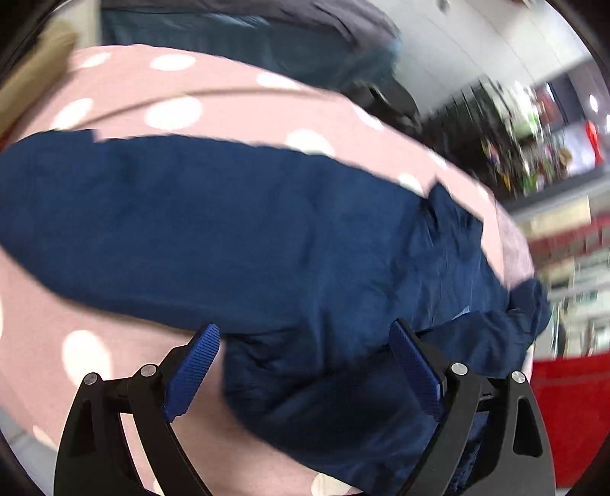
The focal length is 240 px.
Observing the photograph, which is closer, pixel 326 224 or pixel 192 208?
pixel 192 208

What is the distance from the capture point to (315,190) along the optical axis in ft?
0.90

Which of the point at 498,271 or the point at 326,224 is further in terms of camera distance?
the point at 498,271

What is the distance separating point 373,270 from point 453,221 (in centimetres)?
20.5

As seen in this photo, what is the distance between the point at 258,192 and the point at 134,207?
0.452ft

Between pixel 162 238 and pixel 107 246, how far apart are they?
63mm

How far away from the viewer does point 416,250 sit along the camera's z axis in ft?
1.01

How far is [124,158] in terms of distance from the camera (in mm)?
192

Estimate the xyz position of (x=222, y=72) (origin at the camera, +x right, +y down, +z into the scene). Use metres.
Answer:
(-0.141, -0.311, 0.289)

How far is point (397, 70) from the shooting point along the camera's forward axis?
3.257 ft

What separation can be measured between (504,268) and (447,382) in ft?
2.01

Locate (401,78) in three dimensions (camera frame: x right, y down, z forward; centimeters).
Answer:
(59.3, -108.2, 103.5)

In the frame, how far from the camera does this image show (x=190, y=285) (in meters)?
0.19

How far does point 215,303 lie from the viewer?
7.74 inches

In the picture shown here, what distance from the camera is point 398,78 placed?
1.04 metres

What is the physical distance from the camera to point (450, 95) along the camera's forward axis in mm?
935

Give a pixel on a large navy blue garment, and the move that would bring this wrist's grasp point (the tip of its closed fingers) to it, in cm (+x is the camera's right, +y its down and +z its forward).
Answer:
[236, 229], offset (-6.8, -6.0, 9.4)

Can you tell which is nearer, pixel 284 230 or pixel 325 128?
pixel 284 230
